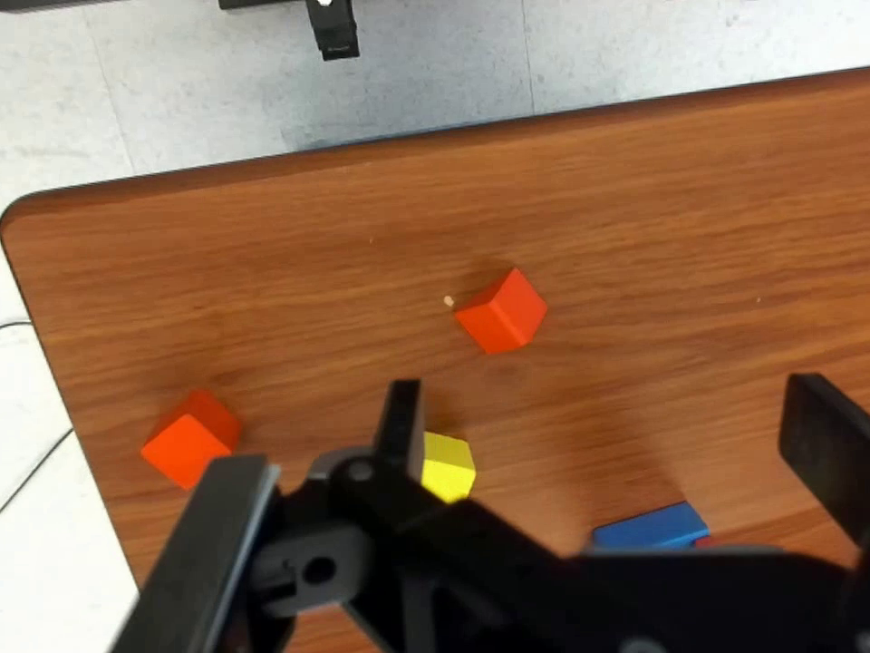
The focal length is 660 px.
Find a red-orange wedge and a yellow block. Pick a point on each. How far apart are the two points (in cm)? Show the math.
Red-orange wedge: at (502, 312), depth ≈ 30.9 cm
Yellow block: at (450, 467), depth ≈ 32.5 cm
Offset in the image plane ≈ 7.9 cm
Depth offset = 32.5 - 30.9 = 1.6 cm
Straight-line distance = sqrt(offset in the image plane^2 + depth offset^2) = sqrt(7.9^2 + 1.6^2) = 8.1 cm
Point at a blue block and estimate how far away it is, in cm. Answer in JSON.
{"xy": [652, 527], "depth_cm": 38.2}
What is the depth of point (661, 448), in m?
0.38
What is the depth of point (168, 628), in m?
0.08
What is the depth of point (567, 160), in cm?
30.8
